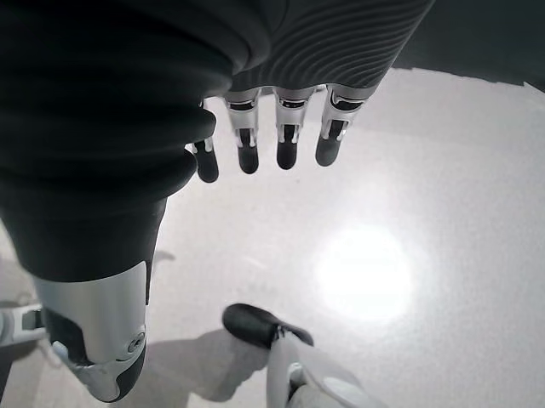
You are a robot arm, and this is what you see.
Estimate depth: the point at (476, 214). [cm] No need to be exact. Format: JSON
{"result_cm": 55}
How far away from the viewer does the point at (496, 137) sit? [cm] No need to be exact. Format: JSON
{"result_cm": 58}
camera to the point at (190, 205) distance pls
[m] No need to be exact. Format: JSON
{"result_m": 0.59}
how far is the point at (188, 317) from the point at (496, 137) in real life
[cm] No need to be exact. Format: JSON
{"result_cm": 77}
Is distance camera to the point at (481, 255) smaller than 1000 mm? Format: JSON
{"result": true}
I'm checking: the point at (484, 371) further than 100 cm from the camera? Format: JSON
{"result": false}
